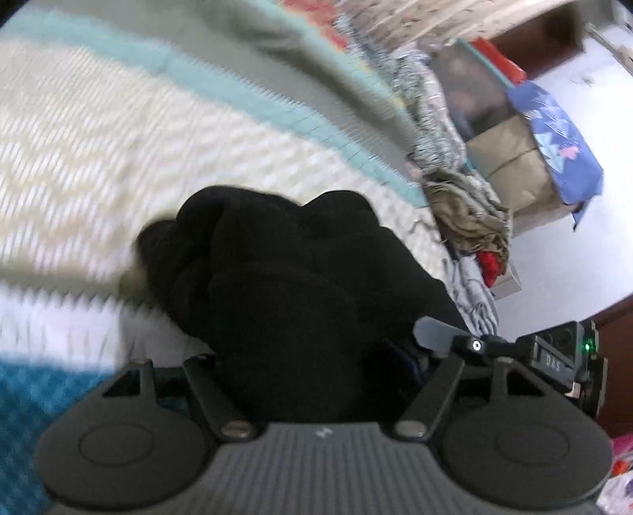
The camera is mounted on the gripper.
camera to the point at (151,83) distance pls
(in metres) 0.254 metres
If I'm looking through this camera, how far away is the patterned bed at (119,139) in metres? 0.202 metres
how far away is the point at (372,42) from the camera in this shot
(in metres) 0.954 metres
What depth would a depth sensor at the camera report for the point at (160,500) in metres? 0.036 metres
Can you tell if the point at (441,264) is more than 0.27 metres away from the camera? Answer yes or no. Yes
